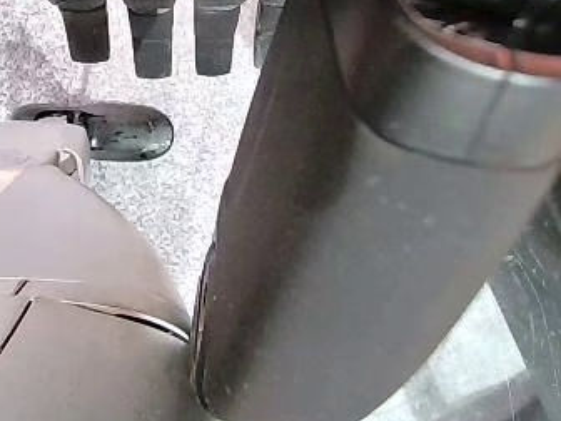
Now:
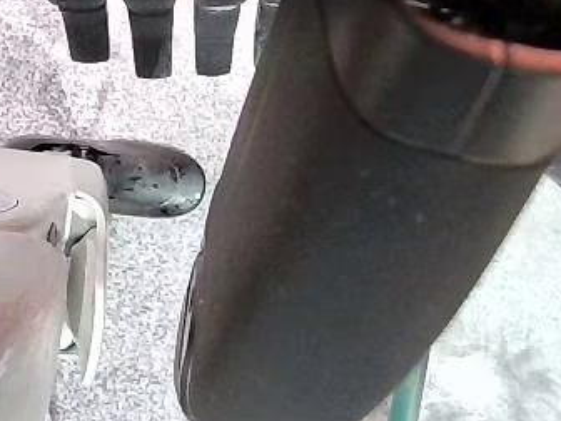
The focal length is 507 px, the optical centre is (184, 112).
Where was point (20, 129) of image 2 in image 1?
[22, 100]
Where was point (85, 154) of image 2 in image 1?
[78, 118]
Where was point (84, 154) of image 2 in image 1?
[76, 118]
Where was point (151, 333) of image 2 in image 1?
hidden
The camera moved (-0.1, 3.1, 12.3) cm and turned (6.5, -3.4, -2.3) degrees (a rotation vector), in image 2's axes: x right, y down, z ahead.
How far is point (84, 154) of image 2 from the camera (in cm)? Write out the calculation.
In image 1: (76, 118)
Lens distortion: small
Without the rotation = (76, 118) rotated by (-6.5, 3.4, 2.3) degrees = (105, 172)
Parallax in x = 105 - 84 = 21 px
Pixels from centre = 105 - 184 = -79 px
Depth = (focal length × move right - pixels from centre × move ahead) / parallax = (507 × (-0.1) - (-79) × 12.3) / 21 = (-50.7 - (-971.7)) / 21 = 921 / 21 = 43.9 cm
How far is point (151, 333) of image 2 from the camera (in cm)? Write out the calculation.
In image 1: hidden, so can't triangulate
Depth ≈ 45.7 cm
